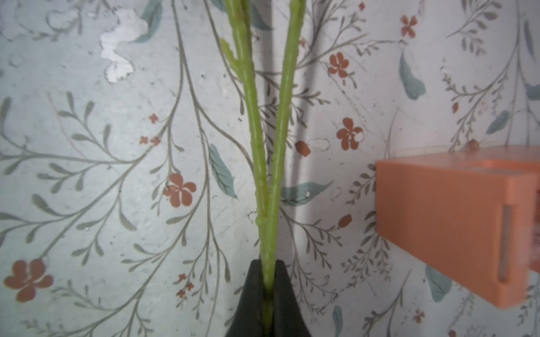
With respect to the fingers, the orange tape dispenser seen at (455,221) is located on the right.
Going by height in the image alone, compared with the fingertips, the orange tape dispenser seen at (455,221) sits higher.
